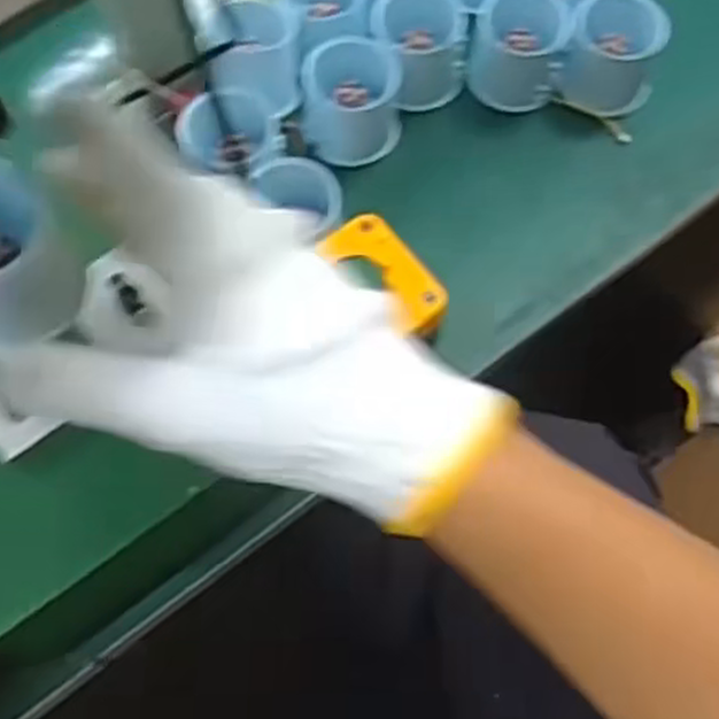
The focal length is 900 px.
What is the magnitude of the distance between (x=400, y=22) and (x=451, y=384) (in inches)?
12.13

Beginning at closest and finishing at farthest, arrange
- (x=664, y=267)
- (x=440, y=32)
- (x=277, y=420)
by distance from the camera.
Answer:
1. (x=277, y=420)
2. (x=440, y=32)
3. (x=664, y=267)

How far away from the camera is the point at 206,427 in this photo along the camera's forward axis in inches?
11.77

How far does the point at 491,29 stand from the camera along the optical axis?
1.718 ft

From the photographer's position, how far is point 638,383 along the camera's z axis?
111.9 centimetres

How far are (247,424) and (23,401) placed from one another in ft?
0.245

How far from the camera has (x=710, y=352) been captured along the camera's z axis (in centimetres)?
80.9

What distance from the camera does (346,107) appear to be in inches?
20.48

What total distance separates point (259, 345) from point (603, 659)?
0.568ft

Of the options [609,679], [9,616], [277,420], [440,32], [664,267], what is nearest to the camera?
[277,420]

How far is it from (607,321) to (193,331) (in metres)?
0.896

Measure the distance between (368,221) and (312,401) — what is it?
183 mm

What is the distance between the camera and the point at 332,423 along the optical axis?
0.975ft

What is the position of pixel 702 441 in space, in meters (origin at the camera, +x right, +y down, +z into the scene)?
(0.313, 0.075, 0.807)

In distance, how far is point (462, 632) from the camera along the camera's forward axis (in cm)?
43.6

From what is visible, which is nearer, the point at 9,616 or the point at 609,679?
the point at 609,679

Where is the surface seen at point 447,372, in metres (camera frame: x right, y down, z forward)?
(0.031, 0.005, 0.316)

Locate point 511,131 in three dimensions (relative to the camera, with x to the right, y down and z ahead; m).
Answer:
(0.096, -0.144, 0.564)

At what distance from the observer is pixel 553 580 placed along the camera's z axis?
1.085ft

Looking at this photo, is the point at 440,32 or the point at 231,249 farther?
the point at 440,32

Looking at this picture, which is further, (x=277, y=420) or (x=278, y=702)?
(x=278, y=702)

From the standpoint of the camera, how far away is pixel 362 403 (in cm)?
29.8

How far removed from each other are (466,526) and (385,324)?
81 millimetres
